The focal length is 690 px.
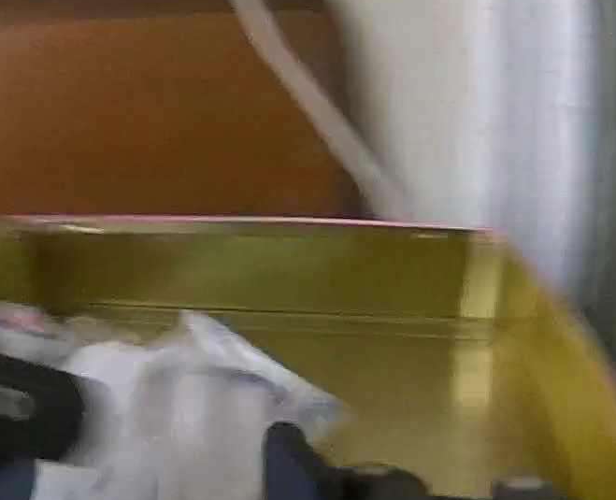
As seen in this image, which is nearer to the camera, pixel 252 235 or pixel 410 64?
pixel 252 235

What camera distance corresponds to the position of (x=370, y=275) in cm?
40.7

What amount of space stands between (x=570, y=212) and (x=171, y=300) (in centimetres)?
29.3

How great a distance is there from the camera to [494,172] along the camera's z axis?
1.693 ft

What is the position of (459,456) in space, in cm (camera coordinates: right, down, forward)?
(6.9, 8.8, 29.4)

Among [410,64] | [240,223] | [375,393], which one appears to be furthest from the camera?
[410,64]

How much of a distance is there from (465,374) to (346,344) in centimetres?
7.3

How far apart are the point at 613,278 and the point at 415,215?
0.535 feet

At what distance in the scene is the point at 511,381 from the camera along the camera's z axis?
0.343 m

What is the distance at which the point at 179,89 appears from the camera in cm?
44.8

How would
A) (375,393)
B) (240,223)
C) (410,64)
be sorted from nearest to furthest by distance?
(375,393), (240,223), (410,64)

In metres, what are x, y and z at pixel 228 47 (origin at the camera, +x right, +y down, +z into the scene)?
(-0.049, -0.134, 0.449)

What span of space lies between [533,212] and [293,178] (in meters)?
0.190

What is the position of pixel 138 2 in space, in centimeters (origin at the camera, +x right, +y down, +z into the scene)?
(-10.6, -16.5, 43.2)

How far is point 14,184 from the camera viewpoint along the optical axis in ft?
1.433

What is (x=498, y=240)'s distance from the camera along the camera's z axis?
0.383 m

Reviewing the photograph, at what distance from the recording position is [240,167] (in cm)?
47.0

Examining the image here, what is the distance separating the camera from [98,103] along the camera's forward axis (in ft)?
1.435

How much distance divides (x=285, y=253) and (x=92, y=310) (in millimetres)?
127

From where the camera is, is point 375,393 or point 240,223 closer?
point 375,393

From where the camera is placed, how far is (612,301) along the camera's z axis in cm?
45.8

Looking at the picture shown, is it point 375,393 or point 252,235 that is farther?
point 252,235

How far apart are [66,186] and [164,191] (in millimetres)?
65
